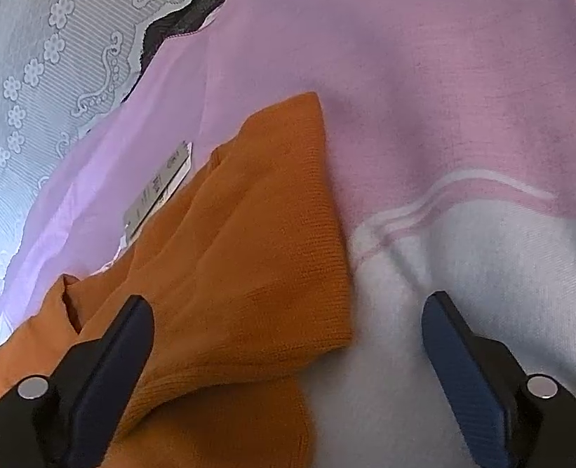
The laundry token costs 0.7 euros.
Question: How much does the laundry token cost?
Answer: 0.7 euros

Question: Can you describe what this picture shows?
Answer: A folded orange-brown cloth lies on pink and whitish bedding-like fabric, with two dark gripper fingers reaching in from the bottom corners.

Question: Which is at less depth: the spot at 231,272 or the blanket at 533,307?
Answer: the blanket

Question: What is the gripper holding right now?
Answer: Nothing; its fingers are apart.

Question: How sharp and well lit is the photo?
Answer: The photo is somewhat soft and grainy, with fairly even, muted light.

